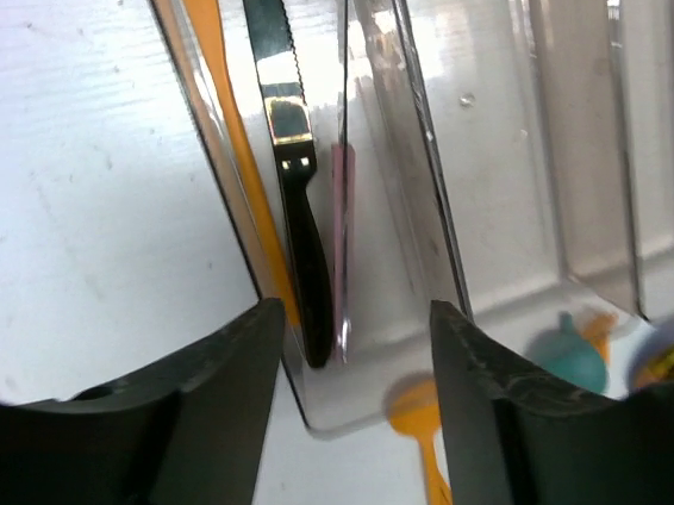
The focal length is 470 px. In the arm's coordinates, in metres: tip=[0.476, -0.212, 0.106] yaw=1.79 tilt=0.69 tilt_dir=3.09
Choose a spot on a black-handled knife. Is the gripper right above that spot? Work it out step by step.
Black-handled knife: pixel (305, 236)
Spot straight below the gripper: (325, 254)
Offset right in the image ≈ -0.009 m
Offset up in the image ≈ 0.009 m
Image right, in the arm's axes = (cos(yaw), sin(yaw)) = (cos(1.79), sin(1.79)) = (-0.217, 0.976)
Image up, in the arm's axes = (-sin(yaw), cos(yaw)) = (-0.976, -0.217)
Move = offset right × image right + offset up × image up = -0.009 × (-0.217, 0.976) + 0.009 × (-0.976, -0.217) = (-0.007, -0.011) m
New position = tip + move = (0.476, -0.212) + (-0.007, -0.011) = (0.469, -0.223) m
Distance to move = √((-0.007)² + (-0.011)²) = 0.013 m
Lined up (within 0.02 m)? 0.013 < 0.02, so yes
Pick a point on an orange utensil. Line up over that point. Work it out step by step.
Orange utensil: pixel (229, 112)
Spot straight below the gripper: (325, 254)
Offset right in the image ≈ -0.042 m
Offset up in the image ≈ 0.067 m
Image right, in the arm's axes = (cos(yaw), sin(yaw)) = (cos(1.79), sin(1.79)) = (-0.217, 0.976)
Image up, in the arm's axes = (-sin(yaw), cos(yaw)) = (-0.976, -0.217)
Move = offset right × image right + offset up × image up = -0.042 × (-0.217, 0.976) + 0.067 × (-0.976, -0.217) = (-0.056, -0.056) m
New position = tip + move = (0.476, -0.212) + (-0.056, -0.056) = (0.420, -0.268) m
Distance to move = √((-0.056)² + (-0.056)²) = 0.079 m
Already lined up (within 0.02 m)? 0.079 ≥ 0.02, so no
